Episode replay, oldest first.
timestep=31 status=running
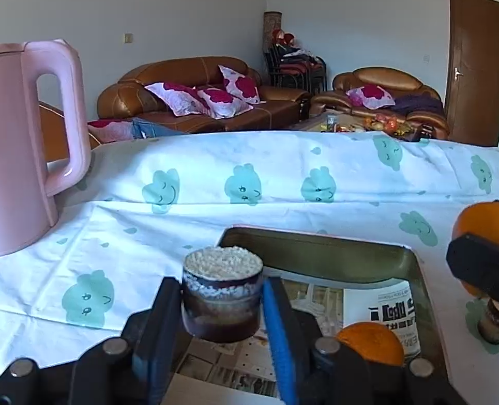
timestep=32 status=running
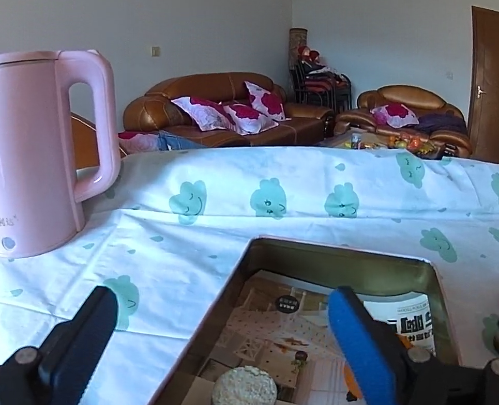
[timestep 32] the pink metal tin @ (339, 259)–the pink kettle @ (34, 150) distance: 30 centimetres
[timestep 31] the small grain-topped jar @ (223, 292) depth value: 11 centimetres
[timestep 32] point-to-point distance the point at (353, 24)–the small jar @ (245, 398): 454 centimetres
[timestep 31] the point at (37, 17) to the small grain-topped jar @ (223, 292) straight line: 240 centimetres
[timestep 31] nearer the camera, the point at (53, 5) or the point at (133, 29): The point at (53, 5)
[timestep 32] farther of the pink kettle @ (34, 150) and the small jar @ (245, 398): The pink kettle
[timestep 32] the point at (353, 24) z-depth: 364 centimetres
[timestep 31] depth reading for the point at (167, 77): 246 centimetres
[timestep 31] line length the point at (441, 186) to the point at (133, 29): 271 centimetres
